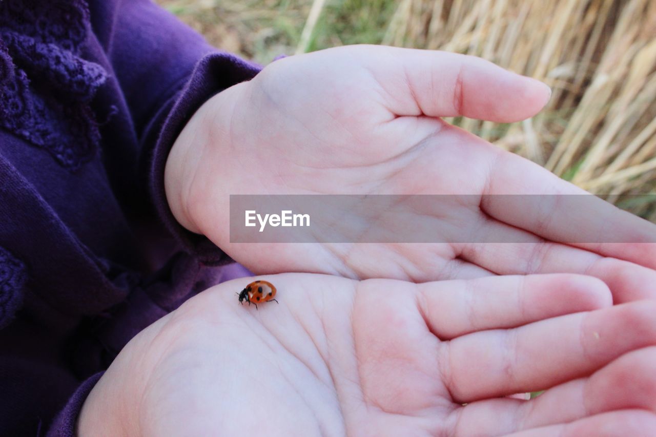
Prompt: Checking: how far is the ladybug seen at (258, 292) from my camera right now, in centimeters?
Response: 16.1

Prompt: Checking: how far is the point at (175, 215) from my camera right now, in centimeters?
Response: 19.3

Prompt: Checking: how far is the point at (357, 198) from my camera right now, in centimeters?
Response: 17.1

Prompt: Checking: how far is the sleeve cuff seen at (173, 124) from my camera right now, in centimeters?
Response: 18.6

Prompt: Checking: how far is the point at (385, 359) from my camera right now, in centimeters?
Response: 15.1

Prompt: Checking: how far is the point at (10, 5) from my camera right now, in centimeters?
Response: 15.9

